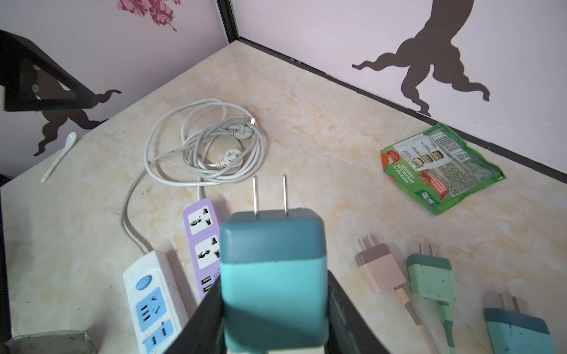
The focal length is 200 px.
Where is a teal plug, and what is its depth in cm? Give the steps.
Location: (274, 290)
Edge pixels: (220, 266), (326, 261)
Size in the image = √((326 - 220)² + (266 - 261)²) = 106 px
True size ≈ 3.9 cm
Distance = focal length × true size / size in the image = 200 × 3.9 / 106 = 7.4 cm
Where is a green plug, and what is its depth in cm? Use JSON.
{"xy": [430, 270], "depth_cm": 23.7}
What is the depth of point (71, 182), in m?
0.426
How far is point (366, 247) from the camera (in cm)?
28.5
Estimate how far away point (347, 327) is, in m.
0.062
